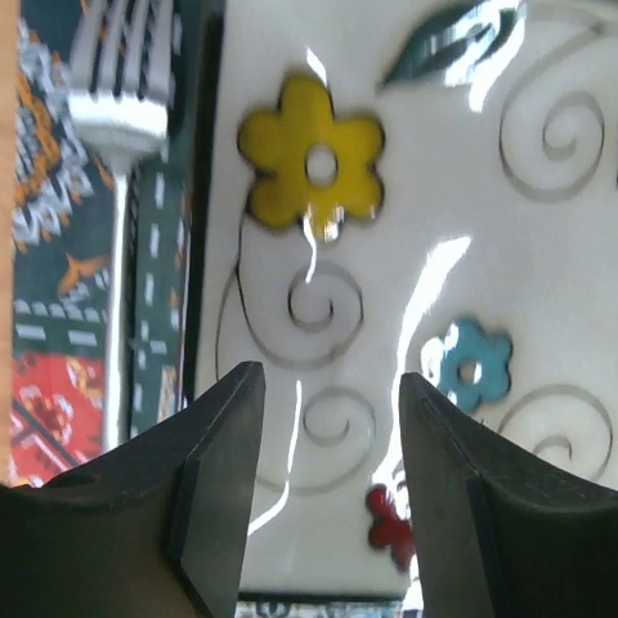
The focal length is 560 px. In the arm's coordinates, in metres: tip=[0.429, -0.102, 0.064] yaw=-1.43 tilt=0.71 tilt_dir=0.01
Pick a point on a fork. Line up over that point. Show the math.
Fork: pixel (119, 86)
Where the gripper would land: (317, 352)
Gap right in the image: about -0.058 m
Gap up in the image: about 0.079 m
Image right, in the arm's axes = (cos(yaw), sin(yaw)) = (cos(-1.43), sin(-1.43)) = (0.140, -0.990)
Image up, in the arm's axes = (-sin(yaw), cos(yaw)) = (0.990, 0.140)
Move = gap right * image right + gap up * image up = -0.058 * (0.140, -0.990) + 0.079 * (0.990, 0.140) = (0.070, 0.068) m
New position = tip + move = (0.429, -0.102) + (0.070, 0.068) = (0.499, -0.034) m
Length of the move = sqrt(0.070^2 + 0.068^2) = 0.098 m
Lined up already (within 0.02 m)? 0.098 >= 0.02, so no
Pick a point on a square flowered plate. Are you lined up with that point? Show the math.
Square flowered plate: pixel (528, 202)
Where the gripper would land: (317, 352)
Gap right in the image: about 0.068 m
Gap up in the image: about 0.050 m
Image right, in the arm's axes = (cos(yaw), sin(yaw)) = (cos(-1.43), sin(-1.43)) = (0.140, -0.990)
Image up, in the arm's axes = (-sin(yaw), cos(yaw)) = (0.990, 0.140)
Move = gap right * image right + gap up * image up = 0.068 * (0.140, -0.990) + 0.050 * (0.990, 0.140) = (0.059, -0.060) m
New position = tip + move = (0.429, -0.102) + (0.059, -0.060) = (0.488, -0.162) m
Length of the move = sqrt(0.059^2 + (-0.060)^2) = 0.084 m
Lined up (within 0.02 m)? 0.084 >= 0.02, so no
